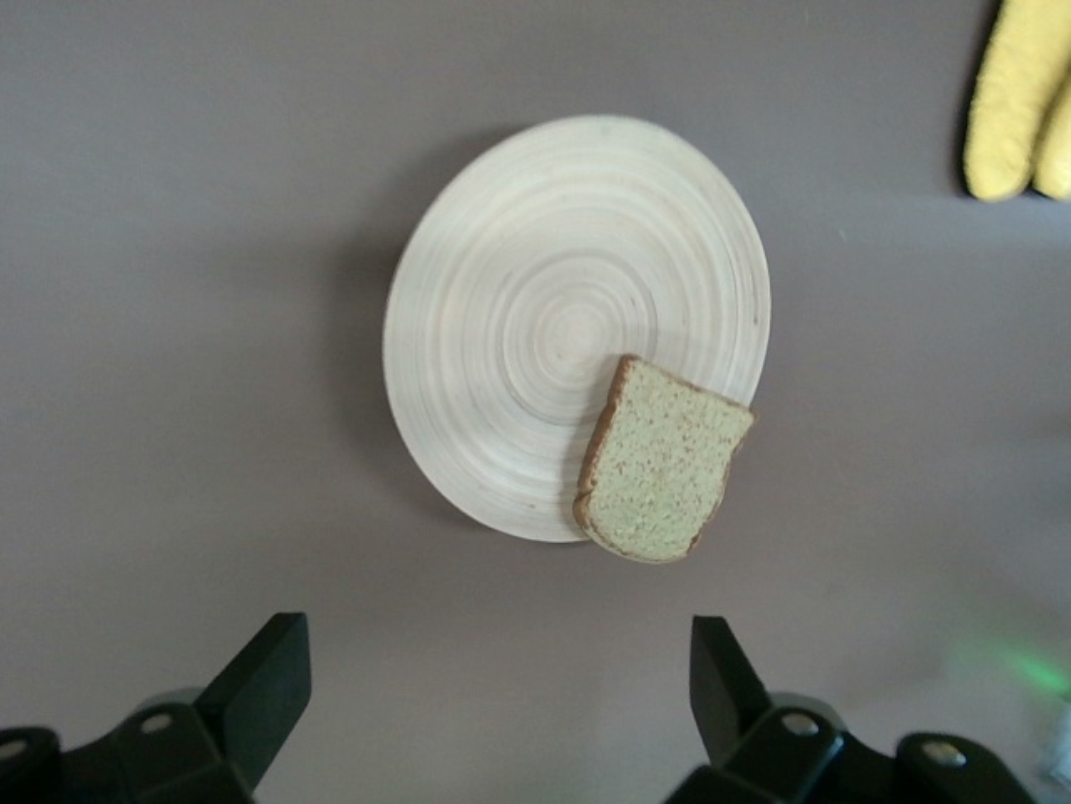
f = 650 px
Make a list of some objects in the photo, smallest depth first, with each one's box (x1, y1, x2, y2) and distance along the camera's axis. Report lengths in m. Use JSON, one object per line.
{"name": "round white plate", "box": [383, 116, 770, 541], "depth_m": 0.457}
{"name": "bread slice", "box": [574, 355, 756, 563], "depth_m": 0.496}
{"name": "yellow glove", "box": [964, 0, 1071, 201], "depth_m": 0.599}

